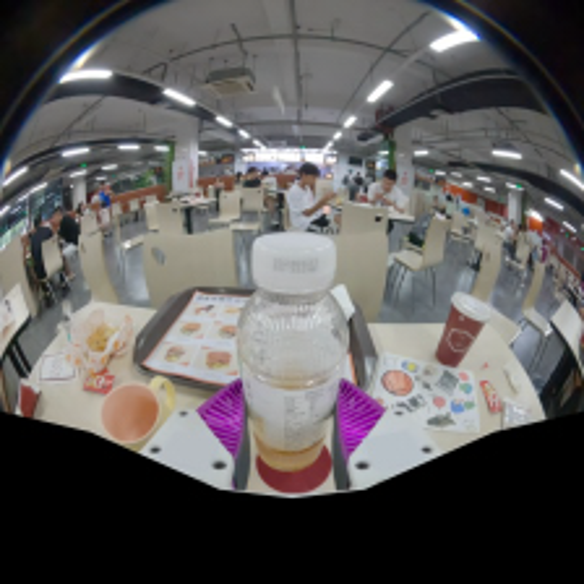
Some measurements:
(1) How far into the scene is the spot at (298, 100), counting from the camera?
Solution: 441.5 cm, roughly.
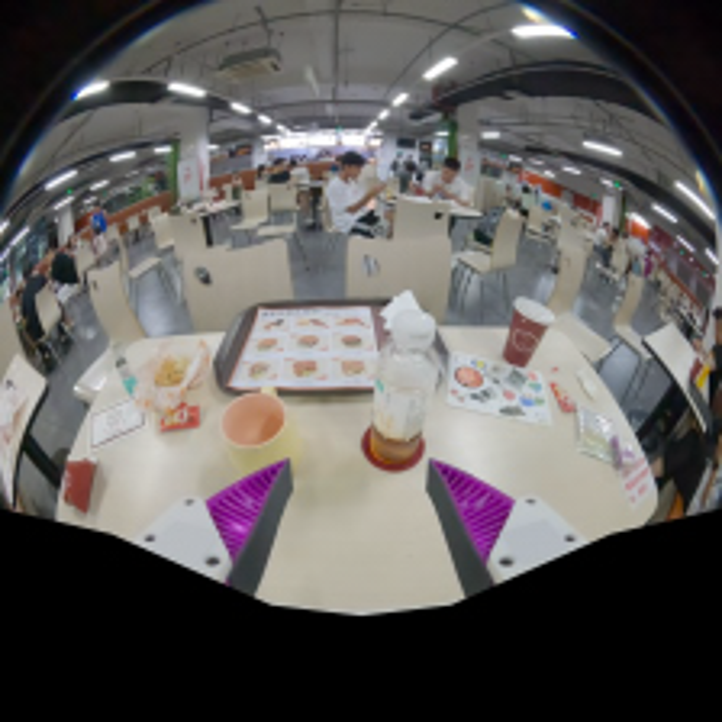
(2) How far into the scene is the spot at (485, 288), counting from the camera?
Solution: 286.2 cm, roughly.
